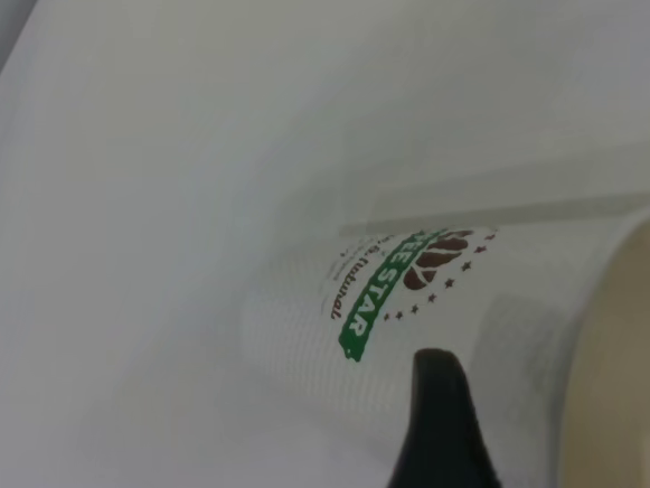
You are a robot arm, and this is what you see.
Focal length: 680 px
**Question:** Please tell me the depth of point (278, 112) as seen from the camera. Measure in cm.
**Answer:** 28.3cm

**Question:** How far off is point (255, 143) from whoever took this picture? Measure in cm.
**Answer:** 29.5cm

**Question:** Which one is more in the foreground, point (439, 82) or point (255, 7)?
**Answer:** point (439, 82)

